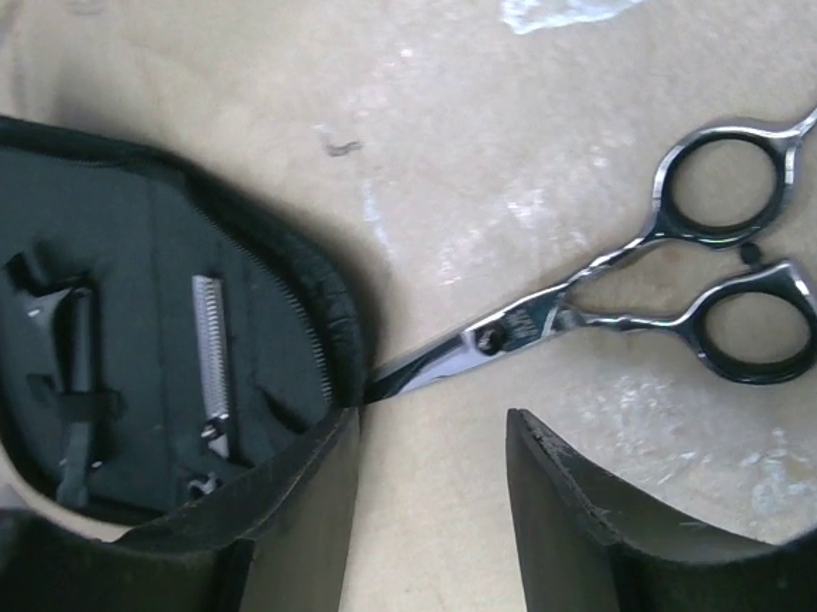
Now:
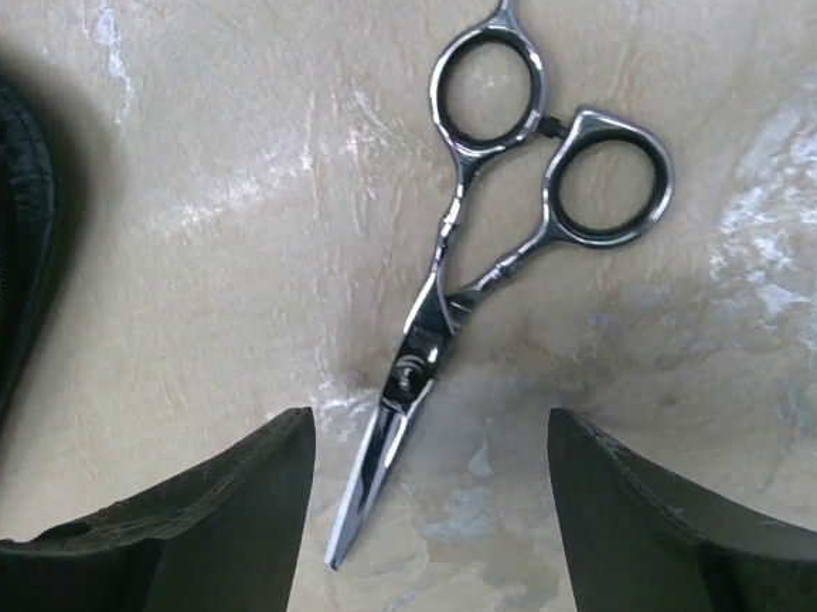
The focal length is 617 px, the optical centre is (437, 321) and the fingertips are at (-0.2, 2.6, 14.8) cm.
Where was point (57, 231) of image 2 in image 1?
[364, 359]
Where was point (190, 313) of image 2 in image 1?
[460, 422]
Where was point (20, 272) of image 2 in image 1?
[341, 389]
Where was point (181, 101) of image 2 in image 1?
[433, 255]
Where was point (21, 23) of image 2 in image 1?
[322, 211]
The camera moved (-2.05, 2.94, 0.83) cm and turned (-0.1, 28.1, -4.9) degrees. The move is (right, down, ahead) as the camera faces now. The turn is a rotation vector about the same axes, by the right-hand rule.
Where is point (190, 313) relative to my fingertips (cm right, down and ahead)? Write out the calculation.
Match in image 1: (460, 422)
Lens distortion: small
With the camera's turn undone = (460, 422) rotated by (0.1, -28.1, 4.9) degrees = (127, 420)
Parallax in y = 420 − 313 = 107 px
Pixels from centre = 420 − 321 = 99 px
Depth = (focal length × move down − pixels from centre × move ahead) ÷ parallax = (617 × 2.94 − 99 × 0.83) ÷ 107 = (1813.98 − 82.17) ÷ 107 = 1731.81 ÷ 107 = 16.2 cm
Right of the camera = (x − centre x) × depth ÷ focal length = (190 − 437) × 16.2 ÷ 617 = -6.5 cm
Down from the camera = (y − centre y) × depth ÷ focal length = (313 − 321) × 16.2 ÷ 617 = -0.2 cm
Offset = (right, down, depth) − fingertips = (-6.5, -0.2, 16.2) − (-0.2, 2.6, 14.8) = (-6.3, -2.8, 1.4) cm
Is that point where the fingertips would close? no
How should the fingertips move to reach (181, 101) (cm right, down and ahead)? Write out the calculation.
Match in image 1: (433, 255)
Lens distortion: small
With the camera's turn undone = (433, 255) rotated by (0.1, -28.1, 4.9) degrees = (110, 230)
Parallax in y = 230 − 101 = 129 px
Pixels from centre = 230 − 321 = -91 px
Depth = (focal length × move down − pixels from centre × move ahead) ÷ parallax = (617 × 2.94 − (-91) × 0.83) ÷ 129 = (1813.98 − (-75.53)) ÷ 129 = 1889.51 ÷ 129 = 14.6 cm
Right of the camera = (x − centre x) × depth ÷ focal length = (181 − 437) × 14.6 ÷ 617 = -6.1 cm
Down from the camera = (y − centre y) × depth ÷ focal length = (101 − 321) × 14.6 ÷ 617 = -5.2 cm
Offset = (right, down, depth) − fingertips = (-6.1, -5.2, 14.6) − (-0.2, 2.6, 14.8) = (-5.9, -7.8, -0.2) cm
Is that point where the fingertips would close? no
